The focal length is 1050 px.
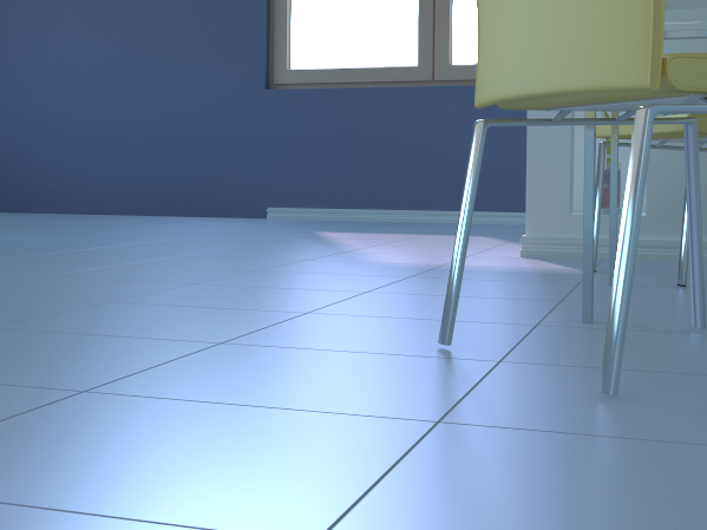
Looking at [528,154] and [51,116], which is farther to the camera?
[51,116]

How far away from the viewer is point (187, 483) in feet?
2.63

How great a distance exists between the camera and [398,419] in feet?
3.34

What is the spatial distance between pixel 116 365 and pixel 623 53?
27.5 inches

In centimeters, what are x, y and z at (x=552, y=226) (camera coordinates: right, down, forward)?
(59, -12, 313)

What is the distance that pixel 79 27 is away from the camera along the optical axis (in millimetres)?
6028

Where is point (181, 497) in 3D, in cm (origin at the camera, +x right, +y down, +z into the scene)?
(-12, 17, 76)

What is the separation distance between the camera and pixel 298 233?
171 inches

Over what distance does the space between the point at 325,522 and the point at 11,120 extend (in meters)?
5.95

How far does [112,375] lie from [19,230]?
327cm

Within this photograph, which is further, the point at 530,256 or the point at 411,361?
the point at 530,256

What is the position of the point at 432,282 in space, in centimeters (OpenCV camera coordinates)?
(18, 4, 234)

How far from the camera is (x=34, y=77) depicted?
614cm

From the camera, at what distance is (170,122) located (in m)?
5.90

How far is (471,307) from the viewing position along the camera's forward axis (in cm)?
190

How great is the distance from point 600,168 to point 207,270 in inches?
39.9

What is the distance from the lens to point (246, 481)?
2.66 feet

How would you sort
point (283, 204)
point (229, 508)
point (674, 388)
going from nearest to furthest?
1. point (229, 508)
2. point (674, 388)
3. point (283, 204)

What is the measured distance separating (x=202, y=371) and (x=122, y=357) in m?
0.15

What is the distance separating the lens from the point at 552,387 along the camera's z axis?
118 centimetres

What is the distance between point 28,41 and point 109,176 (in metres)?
0.97

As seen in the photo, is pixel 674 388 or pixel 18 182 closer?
pixel 674 388

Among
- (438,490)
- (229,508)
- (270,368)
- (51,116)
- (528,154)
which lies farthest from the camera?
(51,116)
